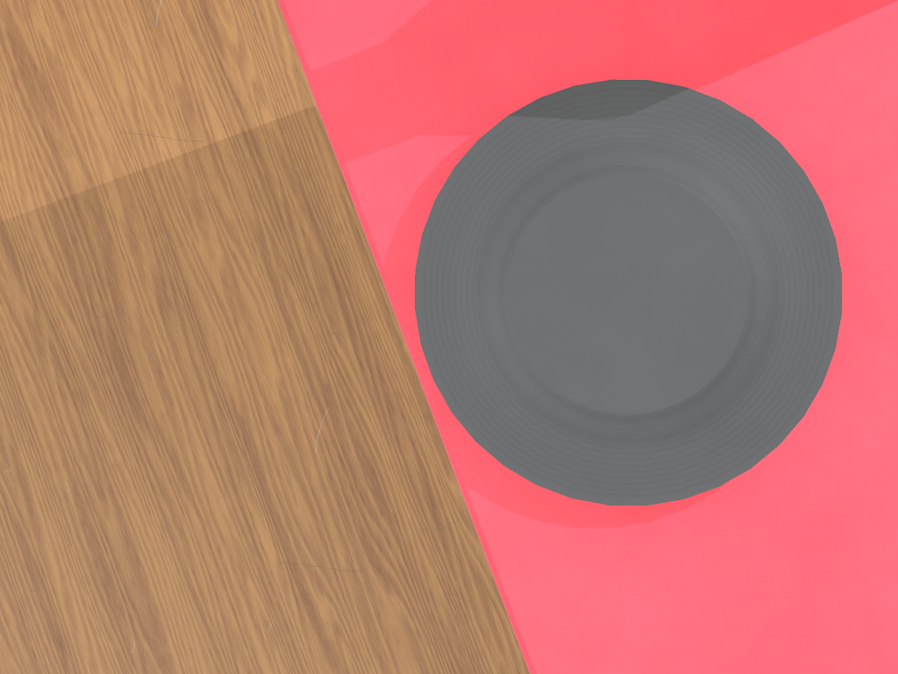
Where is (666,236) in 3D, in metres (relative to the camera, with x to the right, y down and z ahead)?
(0.093, -0.043, 1.570)

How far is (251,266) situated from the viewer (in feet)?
7.876

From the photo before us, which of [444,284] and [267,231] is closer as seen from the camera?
[444,284]

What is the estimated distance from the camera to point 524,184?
1.567 meters

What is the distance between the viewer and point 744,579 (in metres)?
1.562

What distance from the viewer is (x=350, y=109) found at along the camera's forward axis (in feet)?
5.178

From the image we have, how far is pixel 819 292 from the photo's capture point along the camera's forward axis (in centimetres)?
155.9

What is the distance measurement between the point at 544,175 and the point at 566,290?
50mm

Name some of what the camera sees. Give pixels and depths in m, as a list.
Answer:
- plate (628,292): 1.568 m

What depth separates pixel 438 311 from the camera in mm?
1558

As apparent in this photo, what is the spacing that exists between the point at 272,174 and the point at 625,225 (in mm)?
859

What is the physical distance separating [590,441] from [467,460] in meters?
0.053

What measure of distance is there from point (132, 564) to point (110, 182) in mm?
251

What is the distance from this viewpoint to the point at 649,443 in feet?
5.107

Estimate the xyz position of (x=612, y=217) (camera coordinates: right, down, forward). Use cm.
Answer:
(7.0, -5.1, 157.1)

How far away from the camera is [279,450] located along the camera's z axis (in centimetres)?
239.0
